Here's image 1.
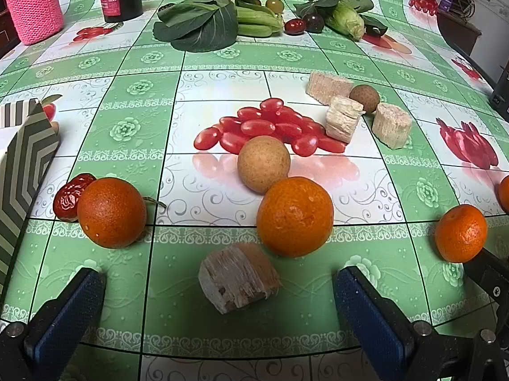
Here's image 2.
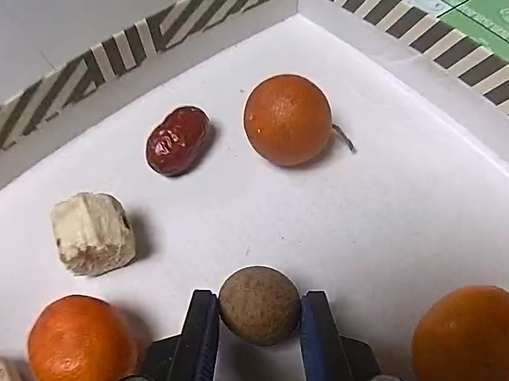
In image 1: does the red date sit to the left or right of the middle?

Left

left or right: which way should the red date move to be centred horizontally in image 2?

Right

